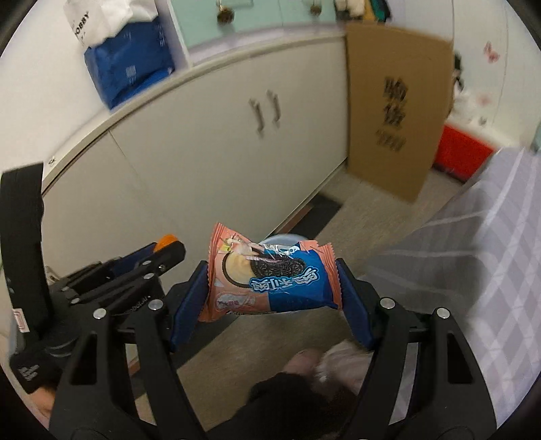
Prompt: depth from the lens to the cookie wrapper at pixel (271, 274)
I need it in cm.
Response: That's 10.8 centimeters.

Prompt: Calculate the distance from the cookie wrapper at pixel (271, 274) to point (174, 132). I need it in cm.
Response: ~42.1 centimeters

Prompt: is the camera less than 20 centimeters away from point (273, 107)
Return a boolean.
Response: false

